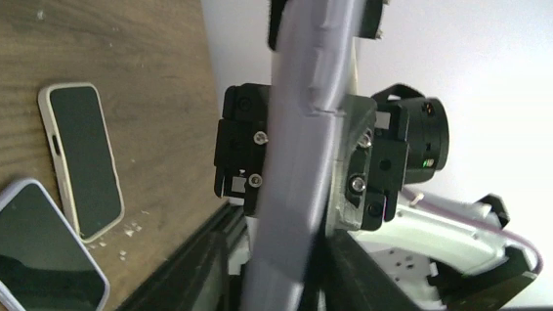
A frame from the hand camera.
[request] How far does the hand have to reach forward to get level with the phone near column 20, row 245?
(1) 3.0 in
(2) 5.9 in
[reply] (2) 5.9 in
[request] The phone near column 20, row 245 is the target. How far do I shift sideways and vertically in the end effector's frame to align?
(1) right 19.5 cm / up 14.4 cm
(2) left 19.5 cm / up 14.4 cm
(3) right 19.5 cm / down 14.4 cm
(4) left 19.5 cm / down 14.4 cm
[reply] (4) left 19.5 cm / down 14.4 cm
